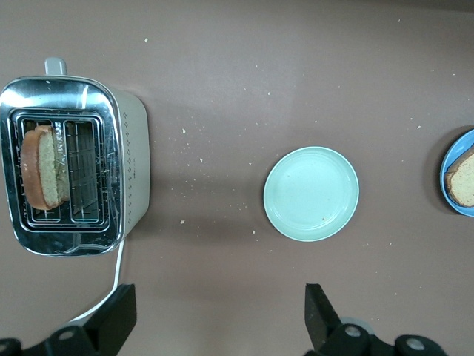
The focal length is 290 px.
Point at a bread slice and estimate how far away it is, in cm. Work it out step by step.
Location: (43, 172)
Edge pixels: (21, 171), (64, 164)
Apparent size = √((64 - 21)² + (171 - 164)²) = 44 px
Real size ≈ 5.5 cm
Distance = focal length × real size / apparent size = 290 × 5.5 / 44 = 36.2 cm
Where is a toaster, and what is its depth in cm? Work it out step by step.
Location: (98, 120)
Edge pixels: (69, 75), (84, 254)
Apparent size = √((84 - 69)² + (254 - 75)²) = 180 px
Real size ≈ 24.3 cm
Distance = focal length × real size / apparent size = 290 × 24.3 / 180 = 39.1 cm
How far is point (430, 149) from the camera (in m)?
0.605
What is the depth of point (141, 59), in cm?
53.3
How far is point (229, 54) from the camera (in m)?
0.543
